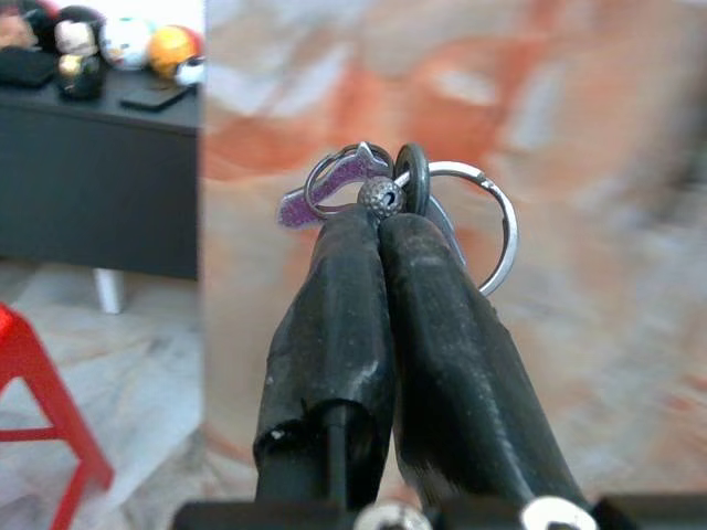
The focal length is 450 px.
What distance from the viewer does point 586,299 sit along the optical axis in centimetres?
20.9

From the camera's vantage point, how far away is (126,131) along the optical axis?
2.603 feet

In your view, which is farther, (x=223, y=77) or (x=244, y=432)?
(x=244, y=432)

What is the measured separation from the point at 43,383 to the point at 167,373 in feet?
1.49

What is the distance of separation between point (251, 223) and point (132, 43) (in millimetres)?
1027

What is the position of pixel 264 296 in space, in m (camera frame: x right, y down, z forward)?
(-0.040, 0.019, 0.200)

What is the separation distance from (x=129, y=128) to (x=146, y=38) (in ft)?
1.16

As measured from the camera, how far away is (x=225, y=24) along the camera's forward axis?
0.15 metres

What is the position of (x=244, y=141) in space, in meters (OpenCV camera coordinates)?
(-0.041, -0.042, 0.167)

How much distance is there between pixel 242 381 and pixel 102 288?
40.26 inches

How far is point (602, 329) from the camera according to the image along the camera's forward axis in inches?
8.62

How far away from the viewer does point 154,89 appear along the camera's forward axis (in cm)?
91.7

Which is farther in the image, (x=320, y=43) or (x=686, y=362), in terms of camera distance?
(x=686, y=362)

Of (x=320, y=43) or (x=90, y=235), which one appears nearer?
(x=320, y=43)

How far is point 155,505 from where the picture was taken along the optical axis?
0.81 meters

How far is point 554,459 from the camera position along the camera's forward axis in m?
0.06

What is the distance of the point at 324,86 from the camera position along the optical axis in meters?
0.16
